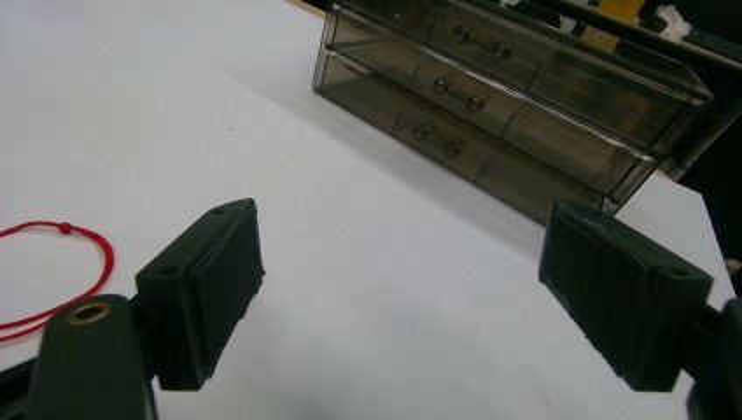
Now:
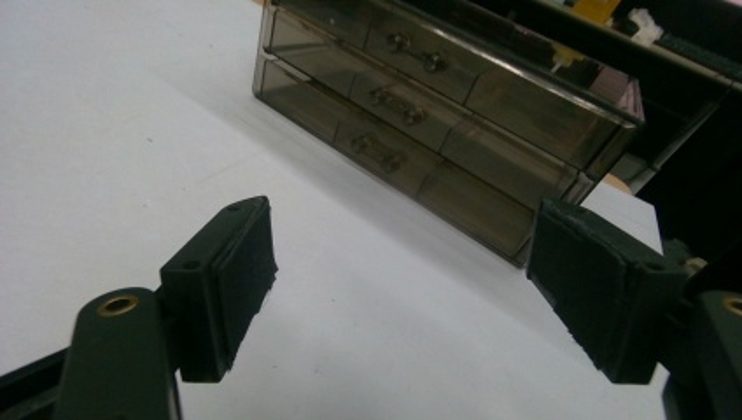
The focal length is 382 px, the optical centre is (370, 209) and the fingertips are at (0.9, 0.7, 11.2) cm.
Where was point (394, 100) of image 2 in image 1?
[457, 88]
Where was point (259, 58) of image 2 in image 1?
[321, 55]
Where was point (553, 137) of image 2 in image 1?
[618, 117]
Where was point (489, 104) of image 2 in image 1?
[553, 88]
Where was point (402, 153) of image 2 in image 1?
[462, 140]
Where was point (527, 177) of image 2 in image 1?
[589, 158]
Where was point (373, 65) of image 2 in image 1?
[437, 56]
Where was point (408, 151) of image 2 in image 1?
[468, 137]
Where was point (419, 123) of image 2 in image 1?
[481, 109]
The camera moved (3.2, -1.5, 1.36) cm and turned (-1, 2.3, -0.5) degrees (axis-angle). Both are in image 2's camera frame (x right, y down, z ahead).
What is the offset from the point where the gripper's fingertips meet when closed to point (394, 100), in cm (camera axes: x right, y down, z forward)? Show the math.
Match in image 1: (457, 88)
Lens distortion: small
With the camera's turn undone = (457, 88) rotated by (1, -2.3, 0.5) degrees = (443, 82)
Shift in x = 443 - 394 = 49 px
Pixels from centre = 443 - 370 = 73 px
Depth = (focal length * move right - pixels from centre * move ahead) / shift = (382 * 3.2 - 73 * 1.36) / 49 = (1222.4 - 99.28) / 49 = 1123.12 / 49 = 22.9 cm
Right of the camera = (x - centre x) * depth / focal length = (394 - 370) * 22.9 / 382 = 1.4 cm
Down from the camera = (y - centre y) * depth / focal length = (100 - 209) * 22.9 / 382 = -6.5 cm
From the fingertips = (right, down, depth) - fingertips = (1.4, -6.5, 22.9) - (0.9, 0.7, 11.2) = (0.5, -7.2, 11.7) cm
Between the fingers? no
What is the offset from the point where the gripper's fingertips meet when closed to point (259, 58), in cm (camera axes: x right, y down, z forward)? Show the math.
Match in image 1: (321, 55)
Lens distortion: small
With the camera's turn undone = (321, 55) rotated by (1, -2.3, 0.5) degrees = (306, 46)
Shift in x = 306 - 259 = 47 px
Pixels from centre = 306 - 370 = -64 px
Depth = (focal length * move right - pixels from centre * move ahead) / shift = (382 * 3.2 - (-64) * 1.36) / 47 = (1222.4 - (-87.04)) / 47 = 1309.44 / 47 = 27.9 cm
Right of the camera = (x - centre x) * depth / focal length = (259 - 370) * 27.9 / 382 = -8.1 cm
Down from the camera = (y - centre y) * depth / focal length = (58 - 209) * 27.9 / 382 = -11.0 cm
From the fingertips = (right, down, depth) - fingertips = (-8.1, -11.0, 27.9) - (0.9, 0.7, 11.2) = (-9.0, -11.7, 16.7) cm
Between the fingers? no
